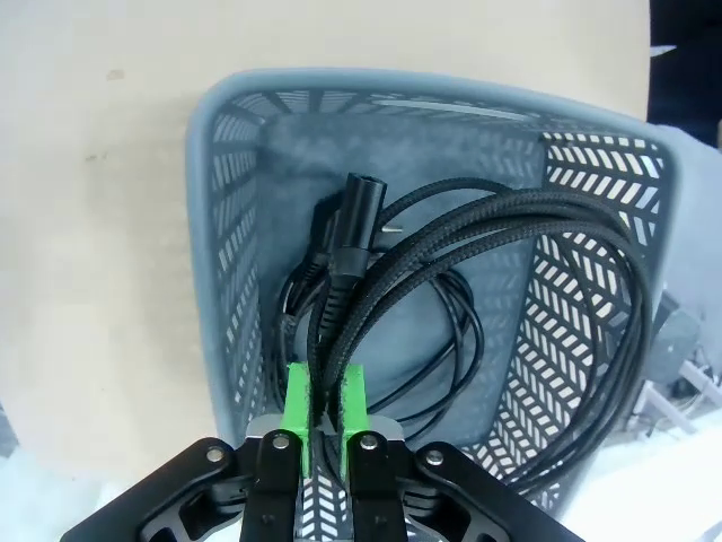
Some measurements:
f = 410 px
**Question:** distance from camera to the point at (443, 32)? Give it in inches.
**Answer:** 9.1

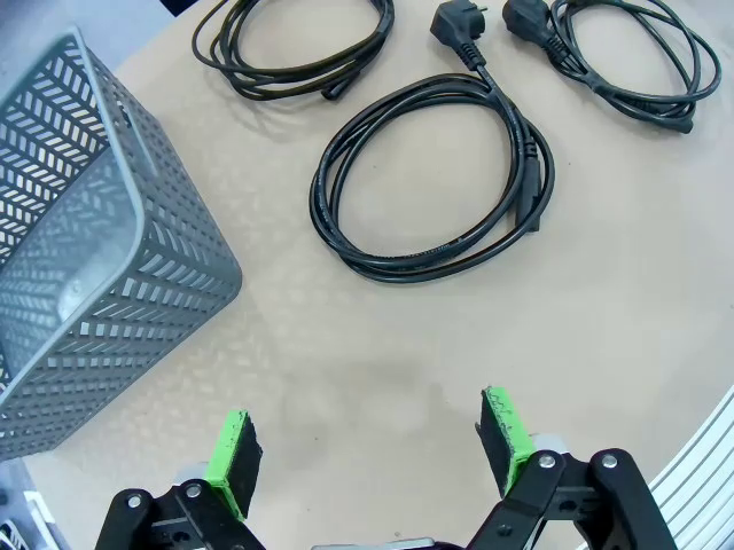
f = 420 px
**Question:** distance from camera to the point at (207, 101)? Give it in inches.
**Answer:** 12.5

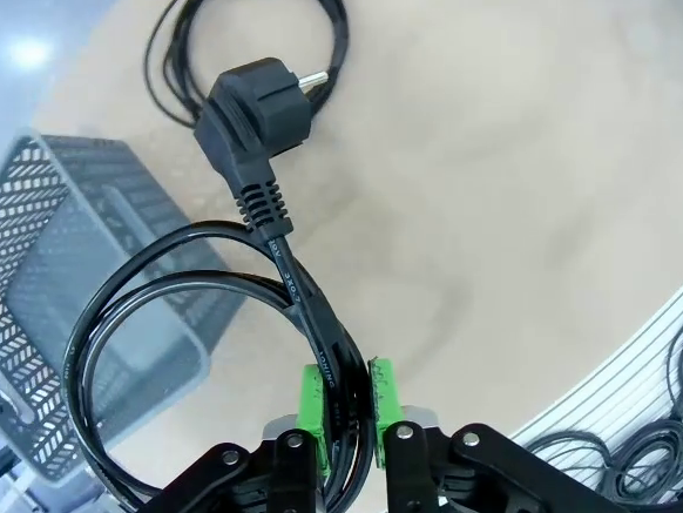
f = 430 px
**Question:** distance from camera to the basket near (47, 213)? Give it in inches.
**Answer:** 14.2

